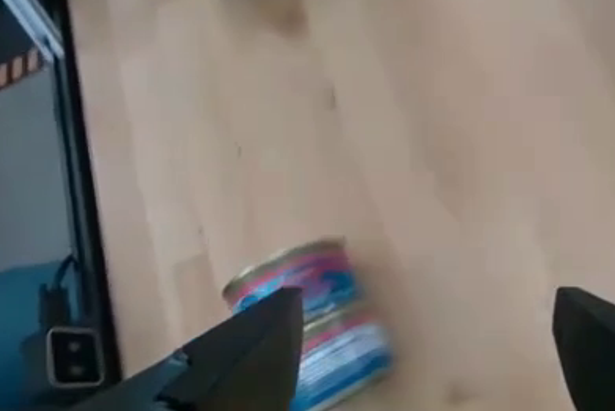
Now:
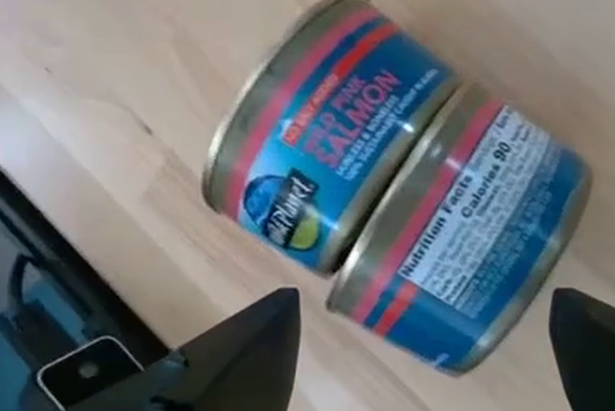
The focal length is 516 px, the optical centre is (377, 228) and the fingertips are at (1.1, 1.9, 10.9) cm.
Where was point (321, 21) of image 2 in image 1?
[319, 247]
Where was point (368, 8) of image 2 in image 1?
[342, 251]
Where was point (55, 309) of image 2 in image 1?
[72, 298]
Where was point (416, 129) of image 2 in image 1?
[331, 308]
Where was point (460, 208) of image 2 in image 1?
[328, 349]
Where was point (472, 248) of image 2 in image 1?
[324, 368]
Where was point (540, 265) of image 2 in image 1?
[347, 391]
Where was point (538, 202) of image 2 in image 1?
[362, 362]
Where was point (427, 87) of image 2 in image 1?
[346, 294]
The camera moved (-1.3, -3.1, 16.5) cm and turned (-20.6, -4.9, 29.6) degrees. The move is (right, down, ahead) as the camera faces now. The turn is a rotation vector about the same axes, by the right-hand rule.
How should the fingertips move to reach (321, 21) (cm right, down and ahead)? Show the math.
In image 1: (319, 247)
Lens distortion: small
With the camera's turn undone = (319, 247) rotated by (20.6, 4.9, -29.6) degrees = (329, 81)
Disparity in y = 81 - 21 = 60 px
Pixels from centre = 81 - 228 = -147 px
Depth = (focal length * move down - pixels from centre * move ahead) / disparity = (516 * (-3.1) - (-147) * 16.5) / 60 = (-1599.6 - (-2425.5)) / 60 = 825.9 / 60 = 13.8 cm
Right of the camera = (x - centre x) * depth / focal length = (321 - 377) * 13.8 / 516 = -1.5 cm
Down from the camera = (y - centre y) * depth / focal length = (21 - 228) * 13.8 / 516 = -5.5 cm
From the fingertips = (right, down, depth) - fingertips = (-1.5, -5.5, 13.8) - (1.1, 1.9, 10.9) = (-2.6, -7.4, 2.9) cm
Between the fingers? no
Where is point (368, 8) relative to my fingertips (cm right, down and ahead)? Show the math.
In image 1: (342, 251)
Lens distortion: small
With the camera's turn undone = (342, 251) rotated by (20.6, 4.9, -29.6) degrees = (352, 72)
Disparity in y = 72 - 8 = 64 px
Pixels from centre = 72 - 228 = -156 px
Depth = (focal length * move down - pixels from centre * move ahead) / disparity = (516 * (-3.1) - (-156) * 16.5) / 64 = (-1599.6 - (-2574)) / 64 = 974.4 / 64 = 15.2 cm
Right of the camera = (x - centre x) * depth / focal length = (368 - 377) * 15.2 / 516 = -0.3 cm
Down from the camera = (y - centre y) * depth / focal length = (8 - 228) * 15.2 / 516 = -6.5 cm
From the fingertips = (right, down, depth) - fingertips = (-0.3, -6.5, 15.2) - (1.1, 1.9, 10.9) = (-1.4, -8.4, 4.3) cm
Between the fingers? no
